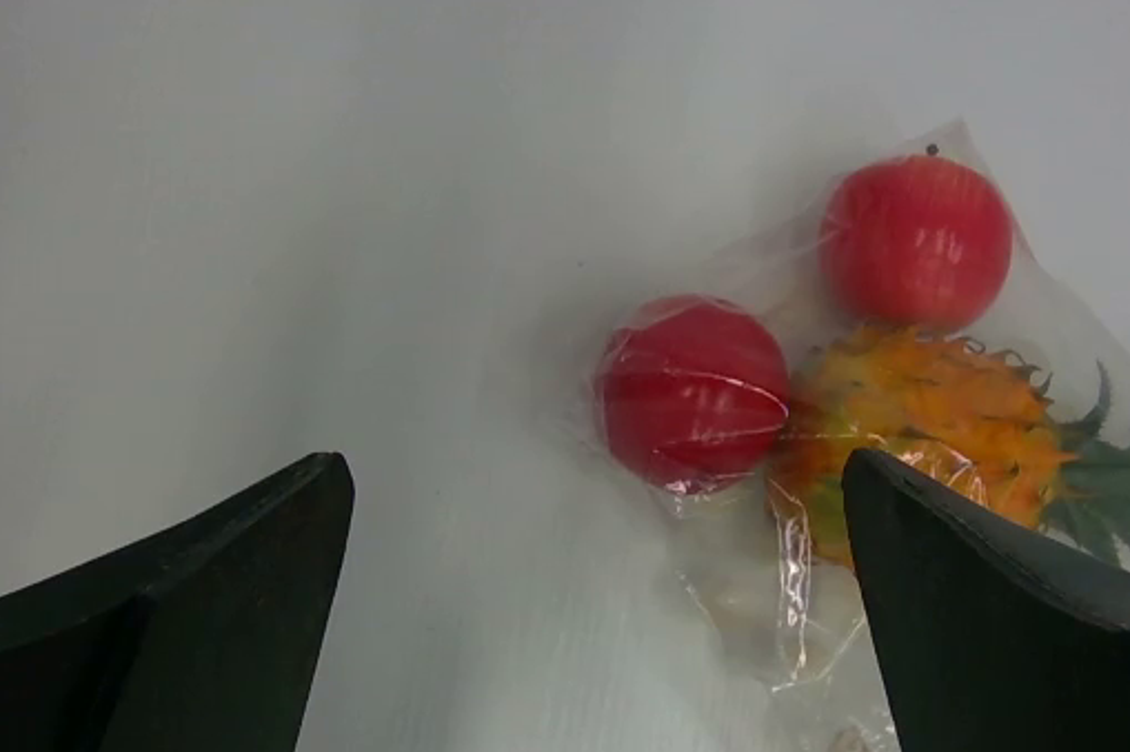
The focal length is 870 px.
Coming at the red fruit located at <693, 378> from the same side as the pineapple: is that the right or left in the camera image?
right
Which direction, right or left in the image, do you nudge the red fruit located at <693, 378> to move it farther from the pineapple?
left
